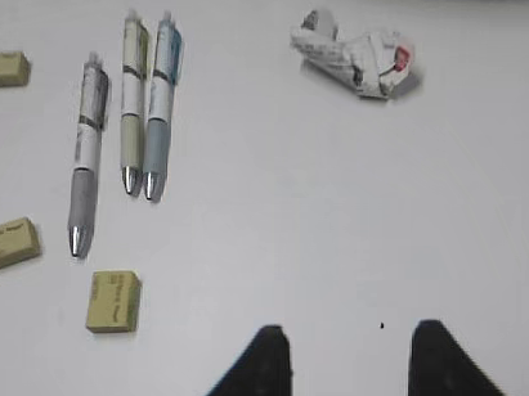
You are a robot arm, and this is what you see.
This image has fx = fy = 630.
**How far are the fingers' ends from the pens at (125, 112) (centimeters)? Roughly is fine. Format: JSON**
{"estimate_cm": 31}

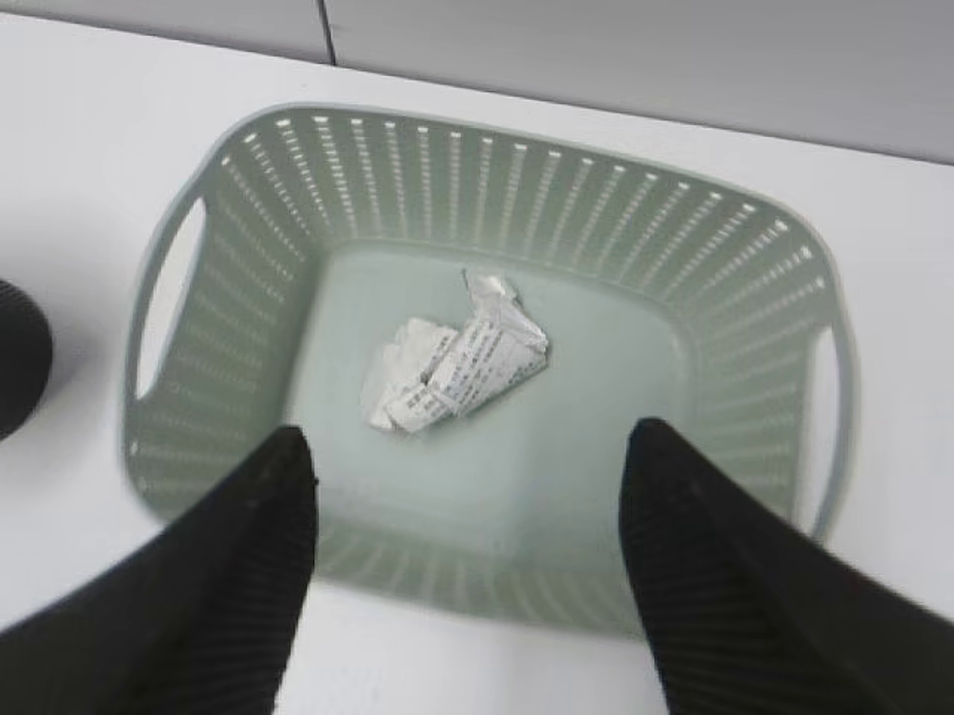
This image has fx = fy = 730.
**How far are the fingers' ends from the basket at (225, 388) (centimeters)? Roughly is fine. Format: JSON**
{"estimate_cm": 16}

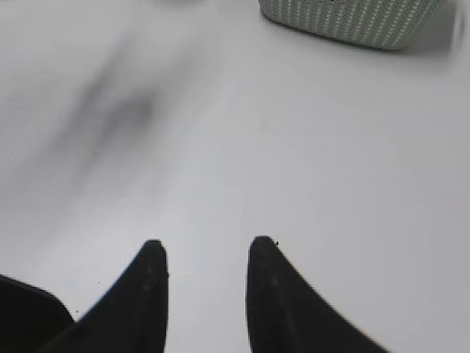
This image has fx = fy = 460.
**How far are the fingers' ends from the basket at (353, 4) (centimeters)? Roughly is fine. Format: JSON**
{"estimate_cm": 39}

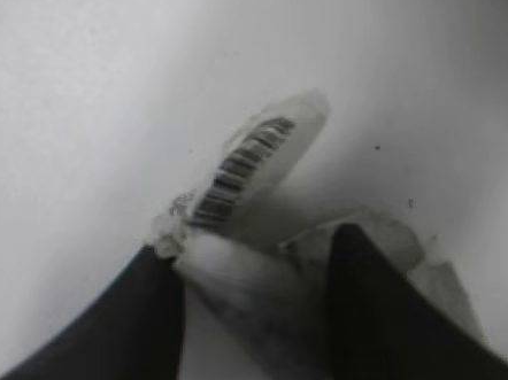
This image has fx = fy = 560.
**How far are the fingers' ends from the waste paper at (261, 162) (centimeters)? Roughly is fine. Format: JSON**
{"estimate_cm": 3}

